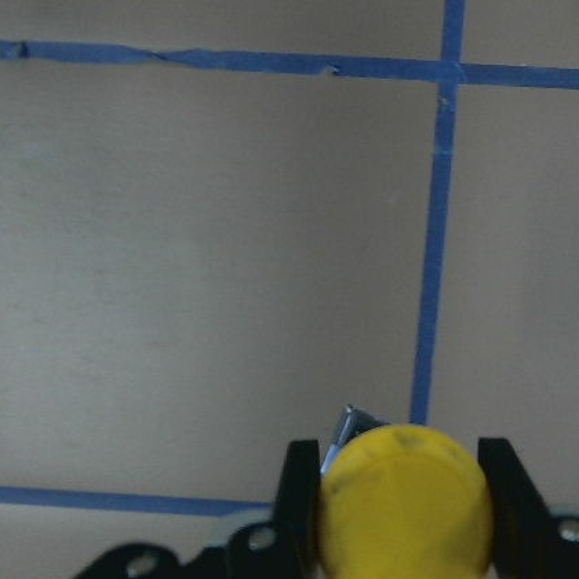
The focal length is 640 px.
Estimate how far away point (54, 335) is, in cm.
32.6
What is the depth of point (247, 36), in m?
0.306
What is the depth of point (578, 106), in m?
0.311
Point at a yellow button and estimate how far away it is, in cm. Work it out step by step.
Position in the image: (404, 492)
Edges: (320, 501), (490, 501)
Apparent size = 490 - 320 = 170 px
Real size ≈ 3.6 cm
Depth = focal length · real size / apparent size = 640 · 3.6 / 170 = 13.6 cm
